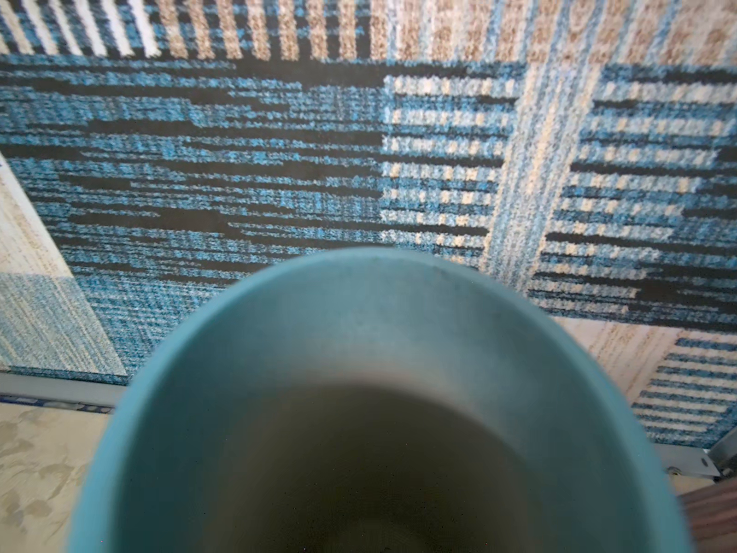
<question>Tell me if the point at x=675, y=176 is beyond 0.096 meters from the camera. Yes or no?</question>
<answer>Yes</answer>
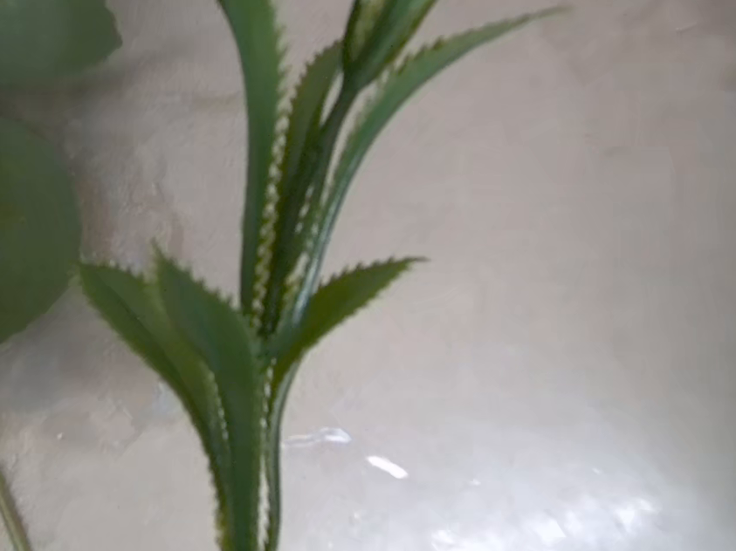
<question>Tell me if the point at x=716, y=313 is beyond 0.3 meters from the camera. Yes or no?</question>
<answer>No</answer>
